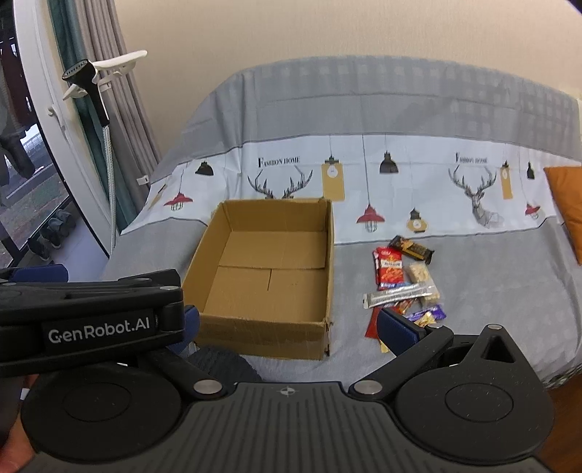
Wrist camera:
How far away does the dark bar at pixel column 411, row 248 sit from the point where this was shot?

It's 64.8 cm away.

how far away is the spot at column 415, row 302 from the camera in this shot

That's 55.0 cm.

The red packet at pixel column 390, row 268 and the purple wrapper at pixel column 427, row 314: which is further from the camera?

It's the red packet.

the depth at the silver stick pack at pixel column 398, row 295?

55.0 cm, roughly.

